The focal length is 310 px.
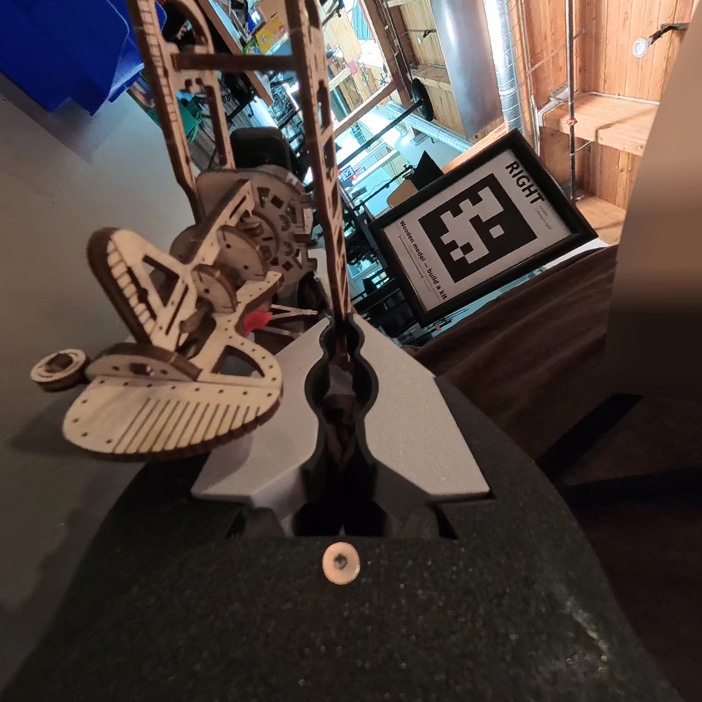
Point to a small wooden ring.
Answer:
(58, 369)

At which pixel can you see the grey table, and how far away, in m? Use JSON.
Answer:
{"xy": [40, 262], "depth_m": 0.182}

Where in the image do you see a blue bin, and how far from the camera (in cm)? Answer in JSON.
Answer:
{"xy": [60, 45], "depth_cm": 22.4}

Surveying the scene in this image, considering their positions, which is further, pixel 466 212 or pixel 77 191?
pixel 466 212

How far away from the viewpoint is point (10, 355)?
0.478ft

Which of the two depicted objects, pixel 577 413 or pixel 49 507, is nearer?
pixel 49 507

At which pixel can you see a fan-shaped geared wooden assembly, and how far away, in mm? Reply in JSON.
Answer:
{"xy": [170, 384], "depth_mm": 65}

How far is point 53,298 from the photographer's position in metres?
0.18

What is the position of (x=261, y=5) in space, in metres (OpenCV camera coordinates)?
(-0.522, -1.997, 1.756)

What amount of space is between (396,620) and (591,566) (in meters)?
0.04

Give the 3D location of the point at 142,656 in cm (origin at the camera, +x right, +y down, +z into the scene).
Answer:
(-2.8, 4.0, 4.0)

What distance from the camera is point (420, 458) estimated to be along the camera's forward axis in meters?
0.07

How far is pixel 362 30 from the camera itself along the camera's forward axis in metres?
4.94

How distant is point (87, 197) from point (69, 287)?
105 mm

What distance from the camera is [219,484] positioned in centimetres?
6.5

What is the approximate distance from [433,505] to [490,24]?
4.24 m

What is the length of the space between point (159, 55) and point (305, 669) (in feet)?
0.45

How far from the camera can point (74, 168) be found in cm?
24.5

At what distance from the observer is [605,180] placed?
372.7cm

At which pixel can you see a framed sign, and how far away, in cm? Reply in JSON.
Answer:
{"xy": [481, 231], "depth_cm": 56.2}

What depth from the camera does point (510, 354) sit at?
1.054ft

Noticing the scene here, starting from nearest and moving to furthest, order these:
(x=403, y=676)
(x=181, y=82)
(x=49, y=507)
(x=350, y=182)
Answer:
(x=403, y=676) → (x=181, y=82) → (x=49, y=507) → (x=350, y=182)
